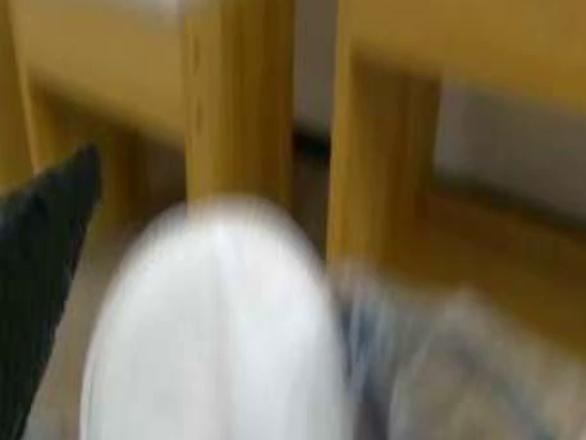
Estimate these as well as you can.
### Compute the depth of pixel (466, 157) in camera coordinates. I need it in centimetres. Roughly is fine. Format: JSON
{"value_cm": 116}

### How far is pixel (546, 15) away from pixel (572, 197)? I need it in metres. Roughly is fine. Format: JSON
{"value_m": 0.61}

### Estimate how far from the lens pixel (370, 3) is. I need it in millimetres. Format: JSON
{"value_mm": 620}

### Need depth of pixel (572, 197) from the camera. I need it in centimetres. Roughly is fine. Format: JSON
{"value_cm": 108}

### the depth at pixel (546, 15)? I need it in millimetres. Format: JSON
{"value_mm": 542}

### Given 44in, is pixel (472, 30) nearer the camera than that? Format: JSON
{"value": true}

